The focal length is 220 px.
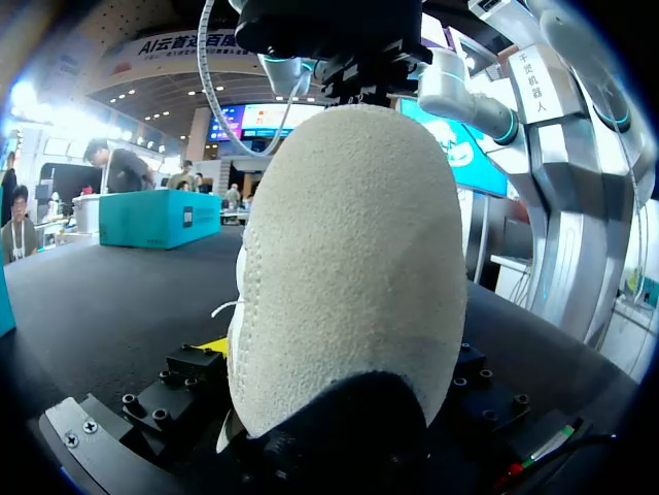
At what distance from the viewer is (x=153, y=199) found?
0.37m

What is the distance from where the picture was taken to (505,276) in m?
0.86

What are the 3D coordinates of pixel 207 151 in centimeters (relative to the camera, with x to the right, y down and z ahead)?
(-351.0, -294.7, 516.4)

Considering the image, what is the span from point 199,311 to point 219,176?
5.61 m

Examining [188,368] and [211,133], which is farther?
[211,133]

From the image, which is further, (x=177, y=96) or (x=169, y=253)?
(x=177, y=96)

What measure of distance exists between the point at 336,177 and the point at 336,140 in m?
0.01

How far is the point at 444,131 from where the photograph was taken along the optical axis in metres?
1.35

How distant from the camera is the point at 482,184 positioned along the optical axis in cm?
138.6

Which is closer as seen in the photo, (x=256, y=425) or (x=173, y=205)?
(x=256, y=425)

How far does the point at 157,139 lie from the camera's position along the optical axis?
4292mm

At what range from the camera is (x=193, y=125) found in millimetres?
4770

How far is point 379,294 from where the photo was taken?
0.04 m

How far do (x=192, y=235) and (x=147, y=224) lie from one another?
14.8 cm

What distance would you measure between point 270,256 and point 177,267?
350 mm

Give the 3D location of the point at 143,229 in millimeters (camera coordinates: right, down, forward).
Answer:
(-444, -55, 384)

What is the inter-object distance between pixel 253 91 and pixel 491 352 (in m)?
7.52

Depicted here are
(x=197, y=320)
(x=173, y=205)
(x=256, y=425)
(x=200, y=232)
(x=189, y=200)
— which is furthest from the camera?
(x=200, y=232)

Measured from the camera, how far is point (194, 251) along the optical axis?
42.4 cm

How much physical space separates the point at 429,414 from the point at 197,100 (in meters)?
7.64

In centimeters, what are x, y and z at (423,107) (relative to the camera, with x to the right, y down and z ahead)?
(21.9, -33.1, 38.4)

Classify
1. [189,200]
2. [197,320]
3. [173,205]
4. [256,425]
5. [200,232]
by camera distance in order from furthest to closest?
[200,232] > [189,200] > [173,205] > [197,320] > [256,425]

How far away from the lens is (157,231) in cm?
39.2
